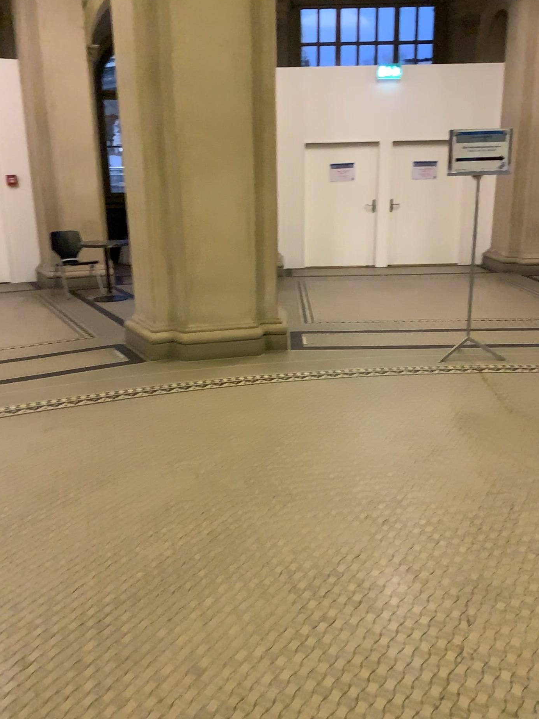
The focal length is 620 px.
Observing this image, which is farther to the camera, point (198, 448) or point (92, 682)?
point (198, 448)

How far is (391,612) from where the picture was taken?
2.07 m

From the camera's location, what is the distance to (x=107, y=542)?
8.21 feet

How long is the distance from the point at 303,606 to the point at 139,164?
380 centimetres

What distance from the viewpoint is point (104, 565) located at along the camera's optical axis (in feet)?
7.71

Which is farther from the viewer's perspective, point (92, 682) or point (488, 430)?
point (488, 430)

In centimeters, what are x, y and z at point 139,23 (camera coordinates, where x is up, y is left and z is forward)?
(246, 95, 455)

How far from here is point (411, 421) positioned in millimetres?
3701

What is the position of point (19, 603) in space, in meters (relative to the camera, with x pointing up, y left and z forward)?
(-0.84, 0.86, 2.15)

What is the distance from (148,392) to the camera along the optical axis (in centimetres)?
429

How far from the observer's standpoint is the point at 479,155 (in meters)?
4.77

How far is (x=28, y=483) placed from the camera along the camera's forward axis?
3009 millimetres

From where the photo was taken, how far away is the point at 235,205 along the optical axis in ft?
16.3

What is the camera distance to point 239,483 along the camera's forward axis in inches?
118

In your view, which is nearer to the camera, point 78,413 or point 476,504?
point 476,504

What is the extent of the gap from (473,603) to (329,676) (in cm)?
60

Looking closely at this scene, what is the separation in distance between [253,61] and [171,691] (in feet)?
14.3

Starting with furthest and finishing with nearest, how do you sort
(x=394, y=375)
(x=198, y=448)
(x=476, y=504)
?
1. (x=394, y=375)
2. (x=198, y=448)
3. (x=476, y=504)

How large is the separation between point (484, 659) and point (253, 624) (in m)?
0.72

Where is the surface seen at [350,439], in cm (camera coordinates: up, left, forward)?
(-45, -45, 347)

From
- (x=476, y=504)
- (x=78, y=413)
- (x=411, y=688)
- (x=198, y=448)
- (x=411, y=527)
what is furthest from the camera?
(x=78, y=413)

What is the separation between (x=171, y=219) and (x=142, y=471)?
2432 millimetres

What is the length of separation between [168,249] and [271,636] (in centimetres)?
354
